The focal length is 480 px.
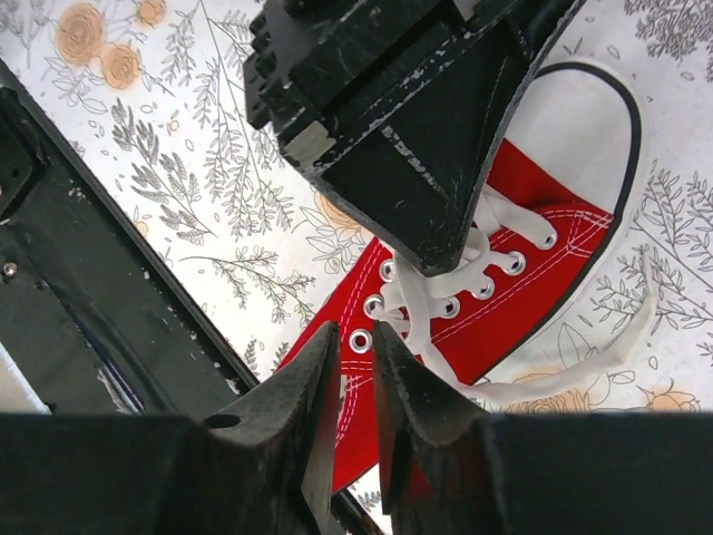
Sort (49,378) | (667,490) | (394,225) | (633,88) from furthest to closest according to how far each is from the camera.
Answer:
1. (49,378)
2. (633,88)
3. (394,225)
4. (667,490)

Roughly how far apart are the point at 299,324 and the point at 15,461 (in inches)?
9.37

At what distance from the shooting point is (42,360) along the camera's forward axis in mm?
318

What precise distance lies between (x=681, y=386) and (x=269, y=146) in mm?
238

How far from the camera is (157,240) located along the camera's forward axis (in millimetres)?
296

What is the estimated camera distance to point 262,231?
27.5cm

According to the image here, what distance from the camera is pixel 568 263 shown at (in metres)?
0.20

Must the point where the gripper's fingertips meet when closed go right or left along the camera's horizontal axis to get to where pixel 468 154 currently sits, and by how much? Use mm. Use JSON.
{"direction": "right", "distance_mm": 34}

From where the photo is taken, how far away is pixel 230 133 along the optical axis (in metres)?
0.28

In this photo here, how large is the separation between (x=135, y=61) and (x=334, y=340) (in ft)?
0.86

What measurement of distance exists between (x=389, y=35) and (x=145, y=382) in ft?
0.89

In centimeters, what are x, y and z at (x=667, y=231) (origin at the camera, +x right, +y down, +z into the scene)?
(14.1, -1.6, 21.6)

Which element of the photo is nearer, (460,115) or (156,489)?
(156,489)

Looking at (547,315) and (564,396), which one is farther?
(564,396)

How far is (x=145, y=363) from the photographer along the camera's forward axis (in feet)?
0.98

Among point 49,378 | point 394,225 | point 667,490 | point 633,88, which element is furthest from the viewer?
point 49,378

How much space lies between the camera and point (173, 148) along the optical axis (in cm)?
29.2

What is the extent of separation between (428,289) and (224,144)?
160 mm

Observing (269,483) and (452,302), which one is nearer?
(269,483)

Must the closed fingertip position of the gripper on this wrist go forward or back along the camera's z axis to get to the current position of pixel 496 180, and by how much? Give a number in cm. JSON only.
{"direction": "forward", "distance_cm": 4.9}

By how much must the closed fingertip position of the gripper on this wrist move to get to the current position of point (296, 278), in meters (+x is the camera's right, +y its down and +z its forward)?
(-0.033, -0.014, 0.120)

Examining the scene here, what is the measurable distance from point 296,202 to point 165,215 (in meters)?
0.09

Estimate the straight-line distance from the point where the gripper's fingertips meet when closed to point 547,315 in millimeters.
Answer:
99

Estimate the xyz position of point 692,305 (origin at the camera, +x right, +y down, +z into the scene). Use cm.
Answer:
(15.1, 1.7, 21.4)

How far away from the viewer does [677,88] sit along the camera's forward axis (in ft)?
0.70

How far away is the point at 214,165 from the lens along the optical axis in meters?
0.28

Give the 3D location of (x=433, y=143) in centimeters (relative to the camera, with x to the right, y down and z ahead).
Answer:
(2.2, -3.6, 13.9)
